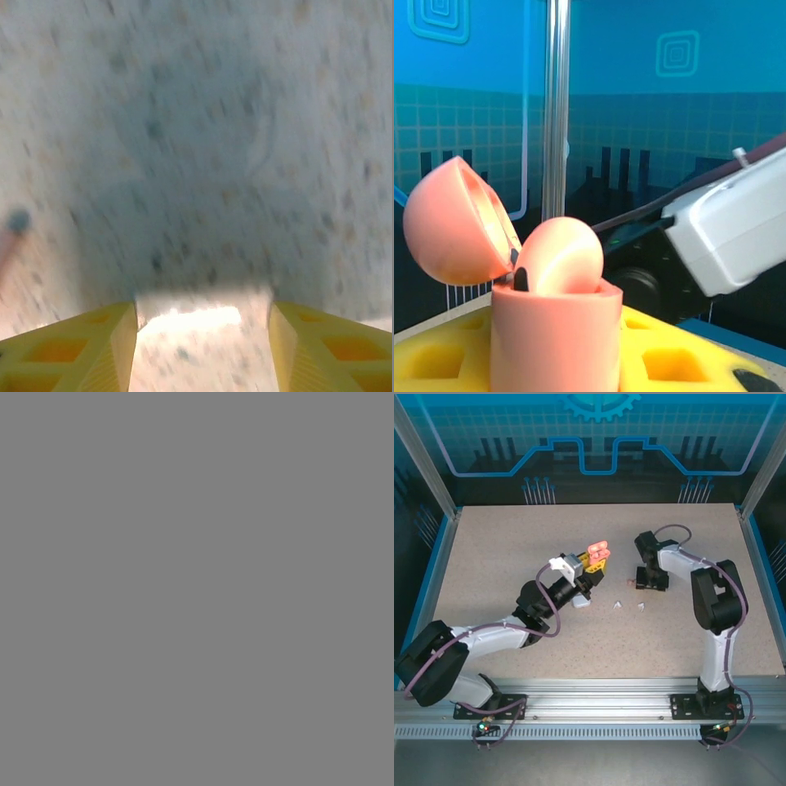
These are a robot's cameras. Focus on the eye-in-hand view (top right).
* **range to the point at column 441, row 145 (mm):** 613
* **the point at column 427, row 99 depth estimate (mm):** 580
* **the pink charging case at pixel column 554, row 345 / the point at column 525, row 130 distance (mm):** 749
